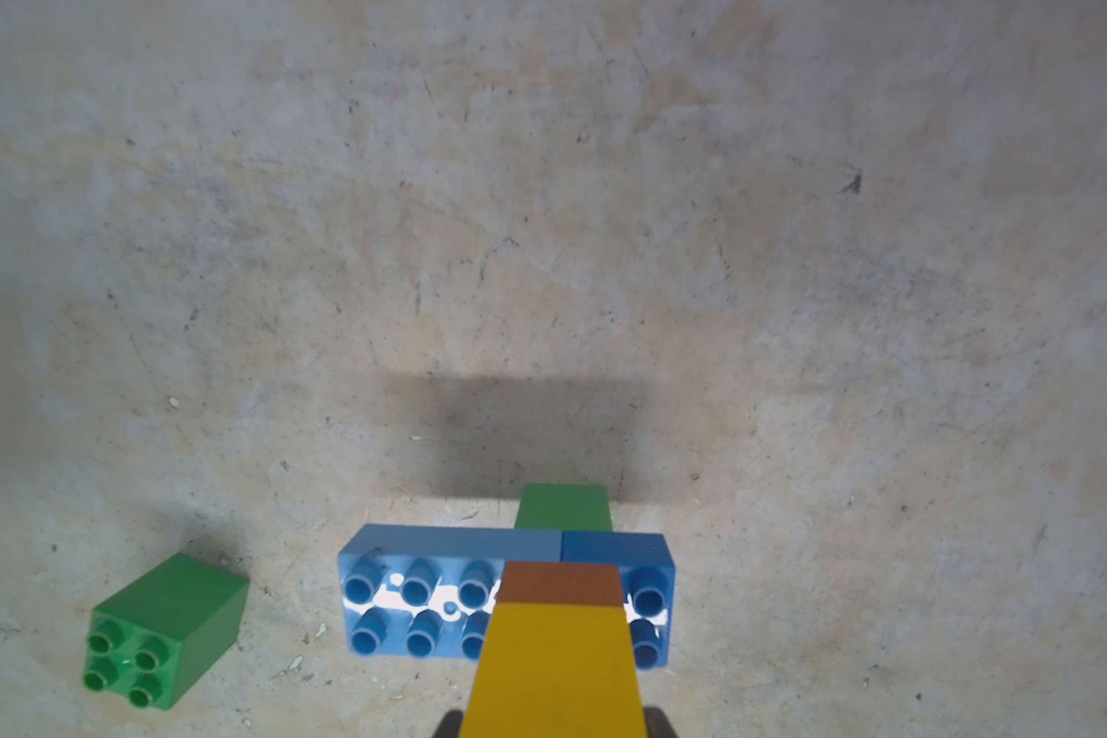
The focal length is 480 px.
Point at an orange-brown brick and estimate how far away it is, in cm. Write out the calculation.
Location: (561, 585)
Edges: (500, 584), (621, 584)
Span in the image = 621 - 500 = 121 px
Actual span ≈ 2.9 cm
Depth = focal length · actual span / span in the image = 480 · 2.9 / 121 = 11.5 cm
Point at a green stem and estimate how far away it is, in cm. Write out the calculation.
Location: (561, 505)
Edges: (519, 506), (609, 509)
Span in the image = √((609 - 519)² + (509 - 506)²) = 90 px
Actual span ≈ 3.1 cm
Depth = focal length · actual span / span in the image = 480 · 3.1 / 90 = 16.5 cm
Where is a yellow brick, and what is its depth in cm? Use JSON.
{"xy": [554, 672], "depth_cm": 9.1}
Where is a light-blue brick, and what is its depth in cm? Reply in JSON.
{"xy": [428, 582], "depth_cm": 13.1}
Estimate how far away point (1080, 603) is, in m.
0.195
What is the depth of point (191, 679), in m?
0.188
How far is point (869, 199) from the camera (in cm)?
15.8
